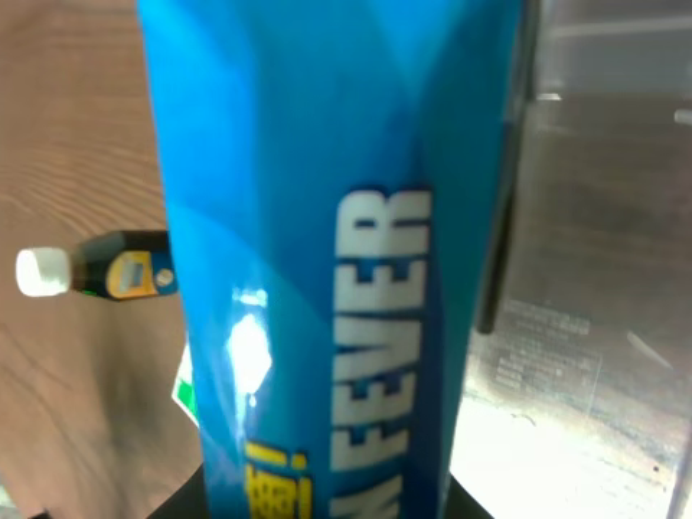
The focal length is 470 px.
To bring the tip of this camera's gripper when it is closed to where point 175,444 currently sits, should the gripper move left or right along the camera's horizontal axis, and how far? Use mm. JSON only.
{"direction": "left", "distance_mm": 140}

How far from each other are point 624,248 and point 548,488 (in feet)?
0.35

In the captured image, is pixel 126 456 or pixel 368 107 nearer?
pixel 368 107

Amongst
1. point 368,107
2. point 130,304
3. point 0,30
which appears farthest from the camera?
point 0,30

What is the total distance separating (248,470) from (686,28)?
0.677ft

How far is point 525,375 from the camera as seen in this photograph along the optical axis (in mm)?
210

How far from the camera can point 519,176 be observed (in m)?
0.21

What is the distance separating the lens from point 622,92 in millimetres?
183

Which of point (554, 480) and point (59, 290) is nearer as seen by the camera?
point (554, 480)

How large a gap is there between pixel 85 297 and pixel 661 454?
49.7 centimetres

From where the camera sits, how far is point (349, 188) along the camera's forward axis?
0.149ft

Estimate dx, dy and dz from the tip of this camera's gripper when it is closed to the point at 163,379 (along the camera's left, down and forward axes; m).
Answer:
(0.152, 0.069, 0.299)

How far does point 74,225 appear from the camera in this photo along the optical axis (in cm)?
49.1

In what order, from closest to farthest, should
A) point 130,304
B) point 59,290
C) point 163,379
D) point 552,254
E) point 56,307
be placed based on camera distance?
point 552,254
point 59,290
point 163,379
point 130,304
point 56,307

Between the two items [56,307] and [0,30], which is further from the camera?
[0,30]

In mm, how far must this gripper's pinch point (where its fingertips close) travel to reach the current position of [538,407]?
147

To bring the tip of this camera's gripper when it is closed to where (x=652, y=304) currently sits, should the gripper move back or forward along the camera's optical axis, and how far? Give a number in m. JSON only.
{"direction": "forward", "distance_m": 0.086}

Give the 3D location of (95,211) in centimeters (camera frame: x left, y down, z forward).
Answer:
(25.2, -4.9, 45.8)

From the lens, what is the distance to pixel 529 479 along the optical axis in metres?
0.21

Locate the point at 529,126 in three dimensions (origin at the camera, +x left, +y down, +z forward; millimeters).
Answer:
(-79, -57, 204)

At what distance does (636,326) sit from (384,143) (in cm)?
18.0

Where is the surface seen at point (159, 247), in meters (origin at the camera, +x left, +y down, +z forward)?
(0.137, -0.009, 0.336)

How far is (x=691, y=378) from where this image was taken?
0.574 feet

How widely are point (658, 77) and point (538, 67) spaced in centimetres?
4.4

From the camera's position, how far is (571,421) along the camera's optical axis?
0.20 meters

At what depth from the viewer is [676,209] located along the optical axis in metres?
0.17

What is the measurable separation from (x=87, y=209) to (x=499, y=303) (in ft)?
1.40
